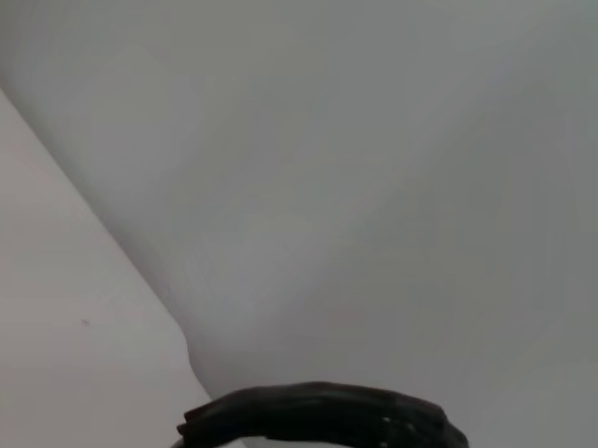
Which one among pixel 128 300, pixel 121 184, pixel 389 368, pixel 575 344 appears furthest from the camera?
pixel 121 184

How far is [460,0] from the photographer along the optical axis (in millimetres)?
508

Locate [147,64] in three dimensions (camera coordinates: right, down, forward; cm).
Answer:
(-13.1, -13.9, 65.7)

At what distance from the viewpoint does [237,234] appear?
1.913 ft

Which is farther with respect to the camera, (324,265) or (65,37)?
(65,37)

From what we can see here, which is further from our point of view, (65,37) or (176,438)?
(65,37)

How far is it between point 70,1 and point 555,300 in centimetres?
52.4

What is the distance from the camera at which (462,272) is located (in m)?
0.482

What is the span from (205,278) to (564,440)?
29.1 centimetres

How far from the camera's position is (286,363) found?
1.785 ft

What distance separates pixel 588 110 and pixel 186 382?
32.4 centimetres

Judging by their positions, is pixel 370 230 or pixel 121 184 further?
pixel 121 184

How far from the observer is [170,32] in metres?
0.646

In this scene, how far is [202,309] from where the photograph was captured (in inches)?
23.27

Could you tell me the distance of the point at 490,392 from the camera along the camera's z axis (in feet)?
1.522

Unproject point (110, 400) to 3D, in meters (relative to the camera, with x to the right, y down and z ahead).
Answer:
(-0.113, 0.106, 0.459)

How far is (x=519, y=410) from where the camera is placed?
453 millimetres

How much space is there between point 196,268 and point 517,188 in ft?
0.861

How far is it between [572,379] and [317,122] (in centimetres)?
25.4

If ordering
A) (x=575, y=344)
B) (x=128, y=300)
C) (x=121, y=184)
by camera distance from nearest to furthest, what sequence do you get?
1. (x=575, y=344)
2. (x=128, y=300)
3. (x=121, y=184)

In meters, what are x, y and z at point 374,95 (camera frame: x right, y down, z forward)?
(0.054, -0.093, 0.534)

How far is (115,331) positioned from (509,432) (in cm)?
26.9

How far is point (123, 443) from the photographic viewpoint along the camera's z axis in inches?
17.10
